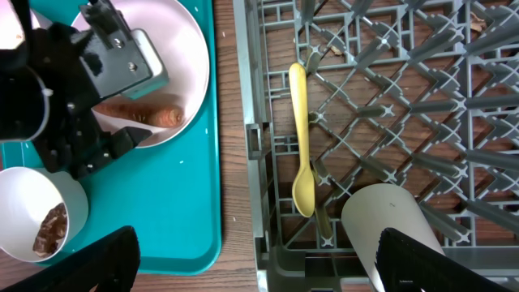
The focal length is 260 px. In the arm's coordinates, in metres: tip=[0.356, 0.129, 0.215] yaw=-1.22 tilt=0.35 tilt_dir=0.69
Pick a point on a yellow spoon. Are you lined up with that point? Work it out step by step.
Yellow spoon: at (303, 191)
Going straight down, the gripper lands at: (280, 156)
Offset right in the image ≈ 0.026 m
Offset up in the image ≈ -0.030 m
Image right, in the arm's axes = (cos(yaw), sin(yaw)) = (cos(-1.22), sin(-1.22)) = (0.344, -0.939)
Image up, in the arm's axes = (-sin(yaw), cos(yaw)) = (0.939, 0.344)
Move = offset right × image right + offset up × image up = 0.026 × (0.344, -0.939) + (-0.030) × (0.939, 0.344) = (-0.019, -0.035) m
Target = tip + move = (0.356, 0.129) + (-0.019, -0.035) = (0.337, 0.094) m
Distance to move = √((-0.019)² + (-0.035)²) = 0.040 m
Lined up (within 0.02 m)? 0.040 ≥ 0.02, so no
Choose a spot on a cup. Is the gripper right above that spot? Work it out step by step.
Cup: at (381, 207)
Going straight down, the gripper lands at: (280, 156)
Offset right in the image ≈ 0.093 m
Offset up in the image ≈ -0.034 m
Image right, in the arm's axes = (cos(yaw), sin(yaw)) = (cos(-1.22), sin(-1.22)) = (0.344, -0.939)
Image up, in the arm's axes = (-sin(yaw), cos(yaw)) = (0.939, 0.344)
Move = offset right × image right + offset up × image up = 0.093 × (0.344, -0.939) + (-0.034) × (0.939, 0.344) = (0.000, -0.099) m
Target = tip + move = (0.356, 0.129) + (0.000, -0.099) = (0.356, 0.030) m
Distance to move = √(0.000² + (-0.099)²) = 0.099 m
Lined up (within 0.02 m)? 0.099 ≥ 0.02, so no
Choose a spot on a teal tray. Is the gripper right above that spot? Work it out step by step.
Teal tray: at (154, 193)
Going straight down, the gripper lands at: (280, 156)
Offset right in the image ≈ -0.161 m
Offset up in the image ≈ -0.054 m
Image right, in the arm's axes = (cos(yaw), sin(yaw)) = (cos(-1.22), sin(-1.22)) = (0.344, -0.939)
Image up, in the arm's axes = (-sin(yaw), cos(yaw)) = (0.939, 0.344)
Move = offset right × image right + offset up × image up = -0.161 × (0.344, -0.939) + (-0.054) × (0.939, 0.344) = (-0.106, 0.133) m
Target = tip + move = (0.356, 0.129) + (-0.106, 0.133) = (0.250, 0.262) m
Distance to move = √((-0.106)² + 0.133²) = 0.170 m
Lined up (within 0.02 m)? 0.170 ≥ 0.02, so no
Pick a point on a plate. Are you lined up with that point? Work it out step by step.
Plate: at (160, 16)
Going straight down, the gripper lands at: (280, 156)
Offset right in the image ≈ -0.143 m
Offset up in the image ≈ 0.163 m
Image right, in the arm's axes = (cos(yaw), sin(yaw)) = (cos(-1.22), sin(-1.22)) = (0.344, -0.939)
Image up, in the arm's axes = (-sin(yaw), cos(yaw)) = (0.939, 0.344)
Move = offset right × image right + offset up × image up = -0.143 × (0.344, -0.939) + 0.163 × (0.939, 0.344) = (0.104, 0.190) m
Target = tip + move = (0.356, 0.129) + (0.104, 0.190) = (0.460, 0.319) m
Distance to move = √(0.104² + 0.190²) = 0.217 m
Lined up (within 0.02 m)? 0.217 ≥ 0.02, so no
